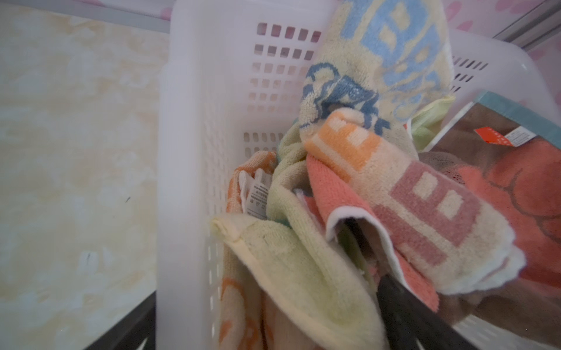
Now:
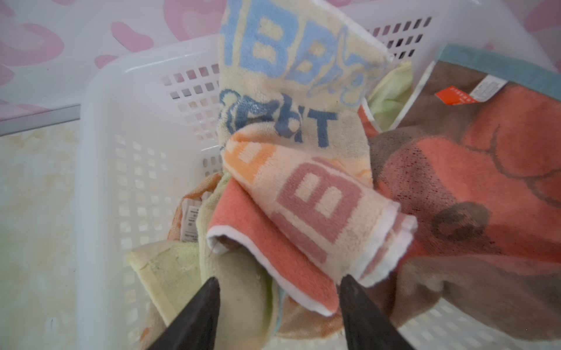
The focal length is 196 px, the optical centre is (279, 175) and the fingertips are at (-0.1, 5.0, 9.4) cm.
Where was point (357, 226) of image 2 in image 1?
[485, 233]
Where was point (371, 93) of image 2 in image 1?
[415, 114]
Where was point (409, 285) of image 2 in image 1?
[452, 297]
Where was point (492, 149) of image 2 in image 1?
[510, 187]
